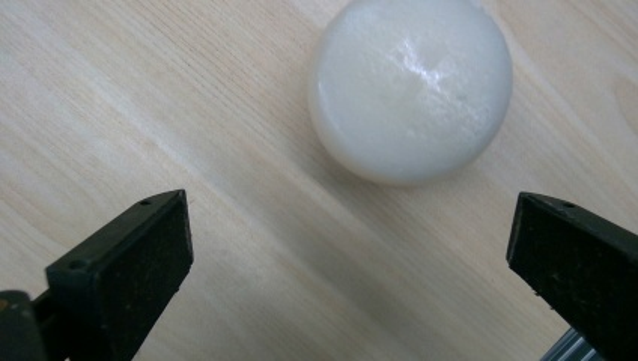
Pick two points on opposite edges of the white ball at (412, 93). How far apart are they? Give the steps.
Physical size ≈ 6.2 cm
Endpoints: (309, 93), (510, 93)
Size in the image = 510 − 309 = 201 px
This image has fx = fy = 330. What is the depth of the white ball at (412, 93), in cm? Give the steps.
Distance = focal length × physical size / size in the image = 330 × 6.2 / 201 = 10.2 cm
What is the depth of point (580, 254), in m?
0.067
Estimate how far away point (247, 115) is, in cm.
13.7
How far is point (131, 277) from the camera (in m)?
0.064
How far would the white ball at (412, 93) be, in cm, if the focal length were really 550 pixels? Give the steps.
Distance = focal length × physical size / size in the image = 550 × 6.2 / 201 = 17.0 cm
